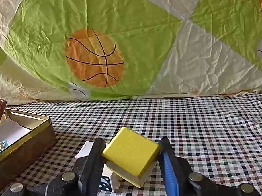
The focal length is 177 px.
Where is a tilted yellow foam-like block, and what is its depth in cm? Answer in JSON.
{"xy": [129, 154], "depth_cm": 9.8}
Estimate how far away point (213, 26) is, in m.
0.384
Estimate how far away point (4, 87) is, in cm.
49.4
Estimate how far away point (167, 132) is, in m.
0.324
